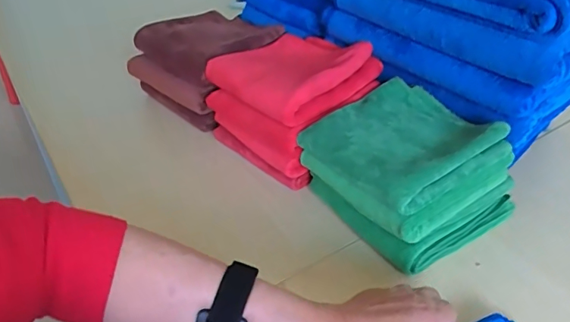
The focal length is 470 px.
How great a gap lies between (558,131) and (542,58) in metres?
0.292

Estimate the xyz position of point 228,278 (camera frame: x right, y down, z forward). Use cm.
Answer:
(-3.9, 8.1, 32.7)

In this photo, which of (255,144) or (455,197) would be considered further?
(255,144)

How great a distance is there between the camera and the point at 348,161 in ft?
1.512

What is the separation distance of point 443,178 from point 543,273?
0.147m

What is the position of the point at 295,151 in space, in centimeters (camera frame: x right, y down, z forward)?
(1.1, -1.0, 52.3)

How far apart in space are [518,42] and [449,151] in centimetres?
12.5

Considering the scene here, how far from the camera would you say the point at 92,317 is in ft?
1.044

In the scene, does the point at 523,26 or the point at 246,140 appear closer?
the point at 523,26

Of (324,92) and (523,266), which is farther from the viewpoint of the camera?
(324,92)

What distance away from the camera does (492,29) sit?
480mm

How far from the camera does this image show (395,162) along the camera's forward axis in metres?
0.447

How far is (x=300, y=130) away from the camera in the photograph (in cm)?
52.4

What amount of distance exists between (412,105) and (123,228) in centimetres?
35.7

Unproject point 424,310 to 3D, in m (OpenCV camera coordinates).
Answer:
(0.103, 0.111, 0.351)

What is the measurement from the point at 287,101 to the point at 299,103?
14 millimetres

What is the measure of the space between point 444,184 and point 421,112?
127mm

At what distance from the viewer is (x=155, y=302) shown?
313mm

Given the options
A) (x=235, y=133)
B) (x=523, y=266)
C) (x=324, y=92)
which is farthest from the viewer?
(x=235, y=133)

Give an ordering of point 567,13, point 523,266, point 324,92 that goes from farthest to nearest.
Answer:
point 324,92 → point 523,266 → point 567,13

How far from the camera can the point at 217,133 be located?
25.83 inches

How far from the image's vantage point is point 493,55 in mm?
490

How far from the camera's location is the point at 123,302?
31.2 centimetres
